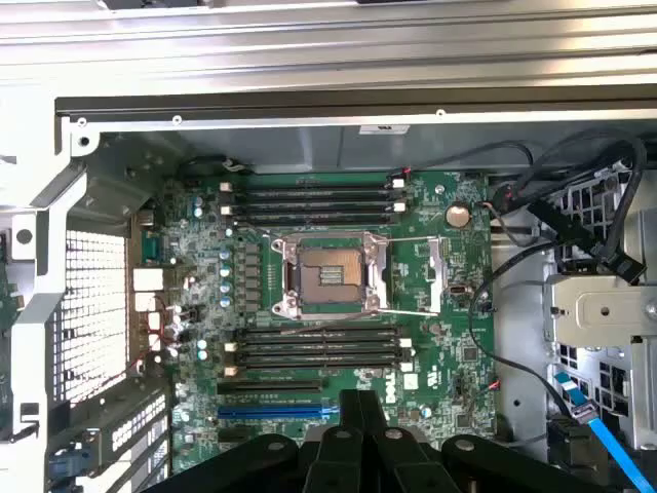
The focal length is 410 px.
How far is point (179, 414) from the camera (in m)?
0.353
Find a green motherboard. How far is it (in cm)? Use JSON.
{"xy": [318, 285], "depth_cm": 35.6}
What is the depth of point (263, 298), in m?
0.357
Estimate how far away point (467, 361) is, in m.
0.353
